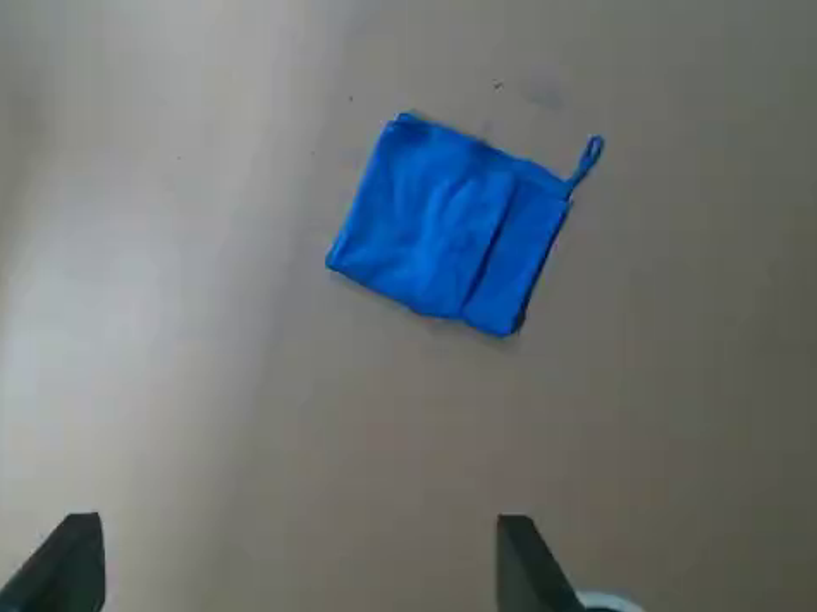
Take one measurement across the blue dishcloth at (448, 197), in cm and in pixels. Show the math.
Physical size: about 16.9 cm
Edge pixels: (370, 163), (551, 242)
Size in pixels = sqrt((551 - 370)^2 + (242 - 163)^2) = 197 px
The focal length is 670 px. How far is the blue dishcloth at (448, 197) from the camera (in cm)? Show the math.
Distance from the camera = focal length * physical size / size in pixels = 670 * 16.9 / 197 = 57.5 cm
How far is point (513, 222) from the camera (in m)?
0.56
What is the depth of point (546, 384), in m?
0.59
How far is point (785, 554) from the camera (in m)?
0.61
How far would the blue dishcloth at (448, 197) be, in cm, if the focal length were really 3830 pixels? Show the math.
Distance from the camera = focal length * physical size / size in pixels = 3830 * 16.9 / 197 = 328.6 cm
